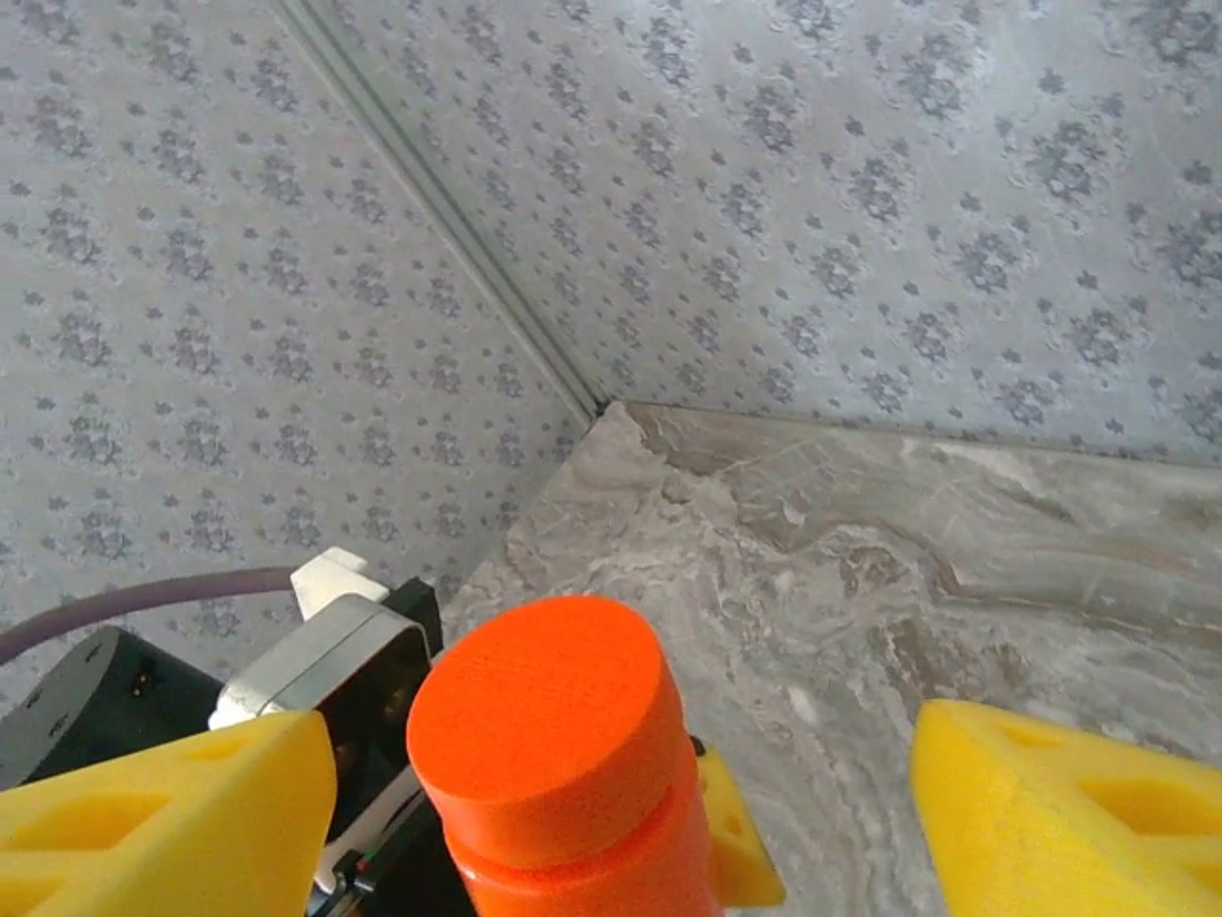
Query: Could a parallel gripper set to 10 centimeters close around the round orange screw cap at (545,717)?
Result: yes
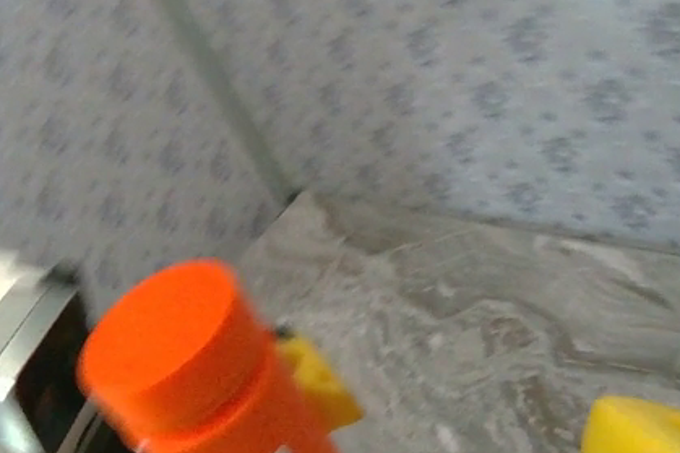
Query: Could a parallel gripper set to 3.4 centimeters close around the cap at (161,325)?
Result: no
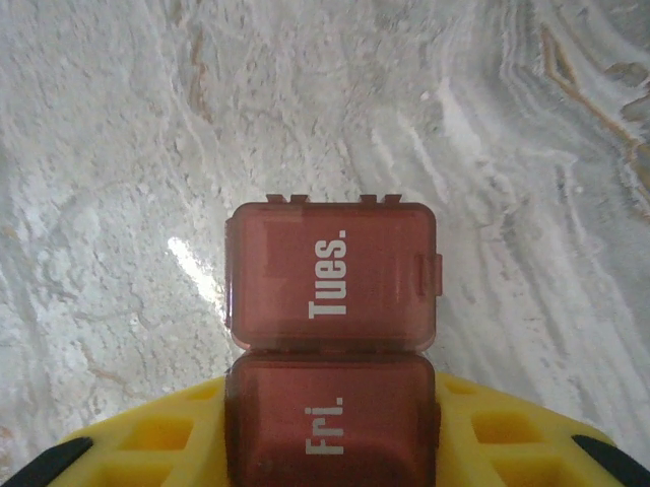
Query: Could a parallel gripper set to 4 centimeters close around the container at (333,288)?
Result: yes
